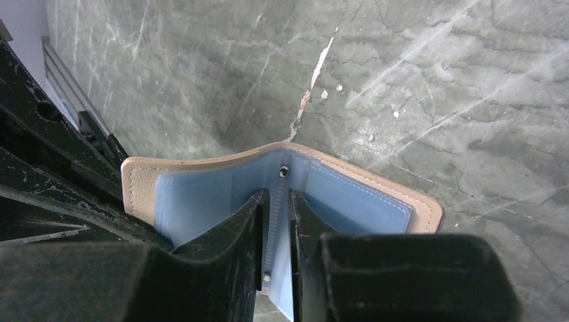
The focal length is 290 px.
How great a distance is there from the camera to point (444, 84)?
0.104 m

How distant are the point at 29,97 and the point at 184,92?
11.2 cm

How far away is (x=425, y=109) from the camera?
0.110 m

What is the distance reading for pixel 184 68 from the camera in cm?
21.6

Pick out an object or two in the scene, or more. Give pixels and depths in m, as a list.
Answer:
- blue plastic sleeves (355,202): 0.133 m

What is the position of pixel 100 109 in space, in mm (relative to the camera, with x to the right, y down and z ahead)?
(-240, -64, 368)

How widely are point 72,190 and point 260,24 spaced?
4.62 inches

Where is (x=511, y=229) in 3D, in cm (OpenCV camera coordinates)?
(7.6, 2.4, 9.9)

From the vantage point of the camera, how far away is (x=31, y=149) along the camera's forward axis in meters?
0.114

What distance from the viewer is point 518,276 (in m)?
0.101

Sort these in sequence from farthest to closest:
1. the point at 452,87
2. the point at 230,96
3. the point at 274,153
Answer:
1. the point at 230,96
2. the point at 274,153
3. the point at 452,87

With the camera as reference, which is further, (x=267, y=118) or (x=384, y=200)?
(x=267, y=118)

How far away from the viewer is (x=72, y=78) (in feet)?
1.396

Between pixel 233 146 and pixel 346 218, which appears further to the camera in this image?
pixel 233 146

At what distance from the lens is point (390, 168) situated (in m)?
0.124

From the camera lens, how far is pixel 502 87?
93mm

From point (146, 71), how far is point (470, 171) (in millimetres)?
260

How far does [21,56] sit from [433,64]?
63.1 centimetres
